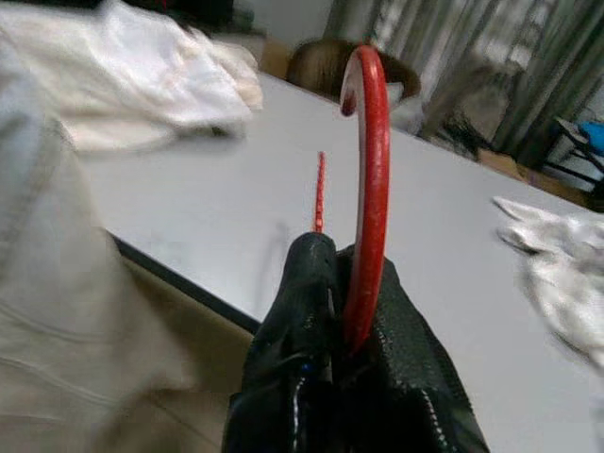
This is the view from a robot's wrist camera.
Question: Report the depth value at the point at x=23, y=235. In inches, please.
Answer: Close to 9.3 in.

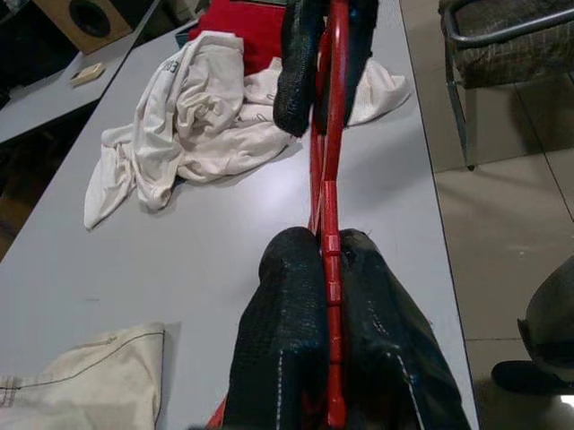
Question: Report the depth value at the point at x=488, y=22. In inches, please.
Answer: Close to 33.6 in.

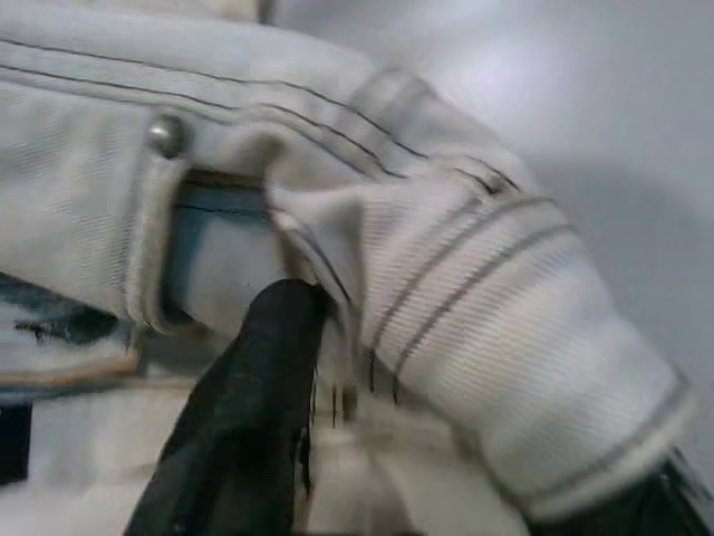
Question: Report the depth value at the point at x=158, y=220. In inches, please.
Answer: Close to 3.6 in.

